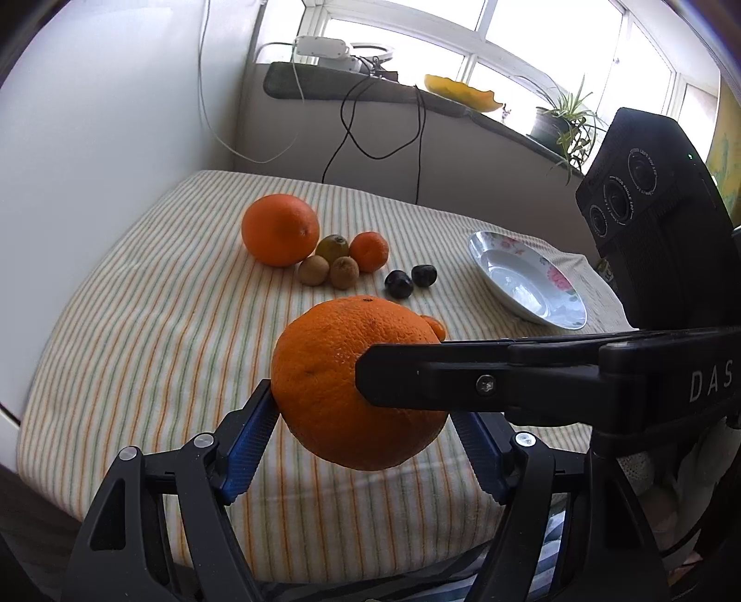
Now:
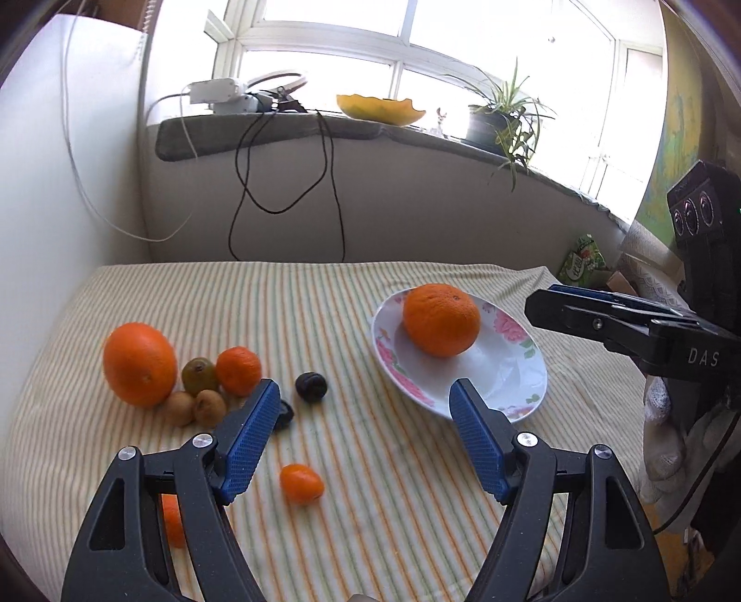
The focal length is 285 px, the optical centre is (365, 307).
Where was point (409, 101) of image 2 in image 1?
[491, 93]
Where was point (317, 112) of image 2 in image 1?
[414, 85]
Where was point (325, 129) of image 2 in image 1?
[421, 101]
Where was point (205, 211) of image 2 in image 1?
[301, 147]
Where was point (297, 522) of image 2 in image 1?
hidden
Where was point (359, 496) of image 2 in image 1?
hidden
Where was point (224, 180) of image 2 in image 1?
[325, 124]
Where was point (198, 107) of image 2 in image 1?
[305, 57]
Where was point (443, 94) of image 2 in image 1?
[512, 92]
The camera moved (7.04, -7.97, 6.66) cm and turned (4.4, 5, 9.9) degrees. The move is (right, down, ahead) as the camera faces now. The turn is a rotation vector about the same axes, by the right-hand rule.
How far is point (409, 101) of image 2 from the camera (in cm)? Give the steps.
Same point in image 1: (491, 93)
Lens distortion: too large to triangulate
Depth by eye ≈ 42.5 cm
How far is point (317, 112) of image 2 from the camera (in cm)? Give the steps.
Same point in image 1: (414, 85)
Lens distortion: too large to triangulate
Depth by eye ≈ 41.4 cm
